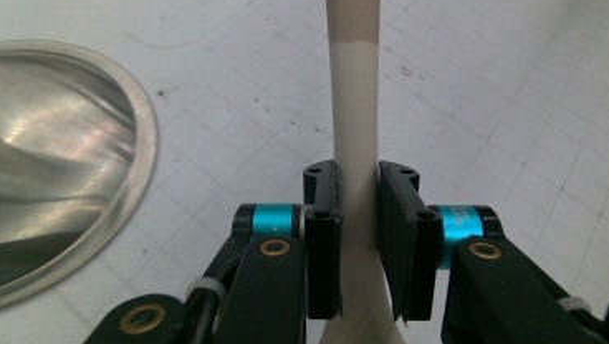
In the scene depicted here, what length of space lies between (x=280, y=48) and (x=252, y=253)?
181 mm

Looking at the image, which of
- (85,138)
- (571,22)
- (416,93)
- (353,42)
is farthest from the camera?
(571,22)

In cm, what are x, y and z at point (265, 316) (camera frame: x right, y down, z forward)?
(-0.6, 2.1, 5.2)

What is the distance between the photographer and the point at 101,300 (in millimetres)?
154

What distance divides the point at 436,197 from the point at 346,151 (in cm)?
10.7

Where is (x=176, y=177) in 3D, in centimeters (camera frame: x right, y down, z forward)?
(-6.3, 0.3, 18.1)

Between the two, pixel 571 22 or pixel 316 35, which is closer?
pixel 316 35

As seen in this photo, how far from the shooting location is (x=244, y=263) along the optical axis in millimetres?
64

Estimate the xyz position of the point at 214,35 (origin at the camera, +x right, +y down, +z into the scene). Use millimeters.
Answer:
(-55, -84, 225)

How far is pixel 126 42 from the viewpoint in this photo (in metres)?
0.218

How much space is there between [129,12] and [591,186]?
0.964 ft

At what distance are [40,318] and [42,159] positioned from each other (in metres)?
0.071

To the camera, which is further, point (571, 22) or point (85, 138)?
point (571, 22)

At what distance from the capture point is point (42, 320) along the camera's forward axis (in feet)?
0.492

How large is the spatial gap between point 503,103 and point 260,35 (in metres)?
0.157

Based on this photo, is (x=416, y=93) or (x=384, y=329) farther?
(x=416, y=93)

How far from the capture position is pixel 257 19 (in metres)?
0.233

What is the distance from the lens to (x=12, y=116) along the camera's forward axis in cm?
18.3

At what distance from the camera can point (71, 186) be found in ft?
0.560

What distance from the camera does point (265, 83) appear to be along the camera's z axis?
0.691 feet

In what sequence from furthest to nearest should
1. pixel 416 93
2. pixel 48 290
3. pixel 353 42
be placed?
1. pixel 416 93
2. pixel 48 290
3. pixel 353 42

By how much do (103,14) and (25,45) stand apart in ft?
0.150

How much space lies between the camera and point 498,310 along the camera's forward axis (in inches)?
2.04
